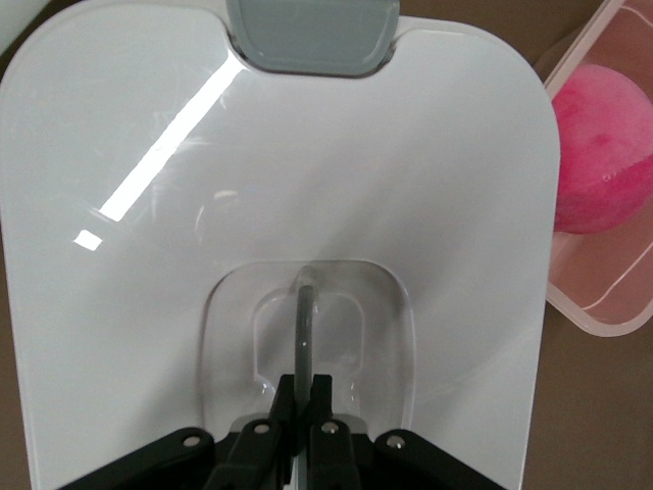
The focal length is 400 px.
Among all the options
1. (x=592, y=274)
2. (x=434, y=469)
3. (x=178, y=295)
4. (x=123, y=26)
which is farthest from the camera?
(x=592, y=274)

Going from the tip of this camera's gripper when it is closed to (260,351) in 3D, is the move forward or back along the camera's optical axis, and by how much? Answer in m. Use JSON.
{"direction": "forward", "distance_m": 0.026}

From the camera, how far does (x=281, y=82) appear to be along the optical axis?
6.24 inches

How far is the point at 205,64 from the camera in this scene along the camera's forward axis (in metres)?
0.154

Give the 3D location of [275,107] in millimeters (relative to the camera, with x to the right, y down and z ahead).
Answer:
(-22, -58, 161)

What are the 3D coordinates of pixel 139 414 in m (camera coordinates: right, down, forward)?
(-0.087, 0.076, 0.179)

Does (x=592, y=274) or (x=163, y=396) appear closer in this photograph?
(x=163, y=396)

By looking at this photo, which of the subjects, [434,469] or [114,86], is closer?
[434,469]

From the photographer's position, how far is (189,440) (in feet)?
0.356

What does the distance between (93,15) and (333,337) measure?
165 mm

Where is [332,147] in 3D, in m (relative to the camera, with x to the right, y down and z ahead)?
(0.001, -0.044, 0.170)

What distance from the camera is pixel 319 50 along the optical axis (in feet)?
0.508

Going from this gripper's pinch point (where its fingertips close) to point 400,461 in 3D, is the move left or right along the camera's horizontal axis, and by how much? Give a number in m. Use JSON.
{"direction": "right", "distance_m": 0.029}

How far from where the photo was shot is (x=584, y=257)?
43.2cm

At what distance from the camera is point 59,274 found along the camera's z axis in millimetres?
158

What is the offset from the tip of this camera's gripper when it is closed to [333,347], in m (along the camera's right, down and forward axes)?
(0.012, -0.014, 0.030)

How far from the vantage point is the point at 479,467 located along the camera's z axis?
0.195 meters

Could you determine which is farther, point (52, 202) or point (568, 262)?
point (568, 262)

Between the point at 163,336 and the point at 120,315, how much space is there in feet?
0.067

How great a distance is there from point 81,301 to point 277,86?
0.394 feet

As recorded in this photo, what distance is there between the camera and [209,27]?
0.498 feet

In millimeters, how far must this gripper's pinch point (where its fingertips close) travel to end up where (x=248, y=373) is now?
40

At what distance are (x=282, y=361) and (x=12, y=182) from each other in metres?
0.132

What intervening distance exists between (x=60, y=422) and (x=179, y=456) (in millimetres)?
101

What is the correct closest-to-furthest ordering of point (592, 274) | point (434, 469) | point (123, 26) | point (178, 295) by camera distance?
point (434, 469) < point (123, 26) < point (178, 295) < point (592, 274)

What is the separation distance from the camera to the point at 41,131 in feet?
0.487

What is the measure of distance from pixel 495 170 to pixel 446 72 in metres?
0.048
